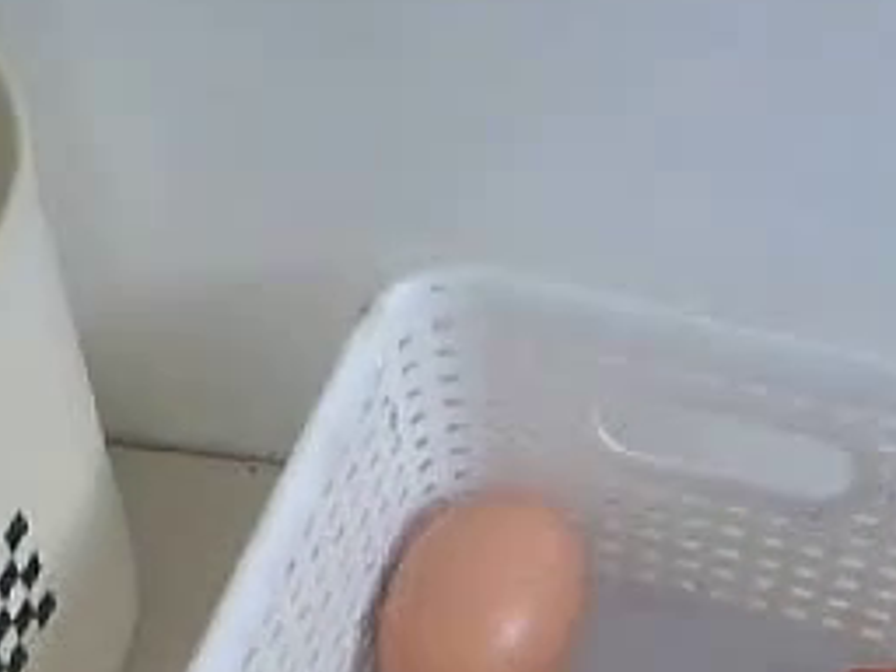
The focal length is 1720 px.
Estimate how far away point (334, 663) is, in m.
0.357
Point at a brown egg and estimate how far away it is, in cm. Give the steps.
Position in the image: (484, 603)
Edge pixels: (379, 612), (579, 612)
Size in the image = 579 - 379 = 200 px
Physical size ≈ 4.4 cm
Depth = focal length × physical size / size in the image = 1720 × 4.4 / 200 = 37.8 cm
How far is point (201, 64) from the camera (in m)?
0.328
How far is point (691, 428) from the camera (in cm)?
35.7
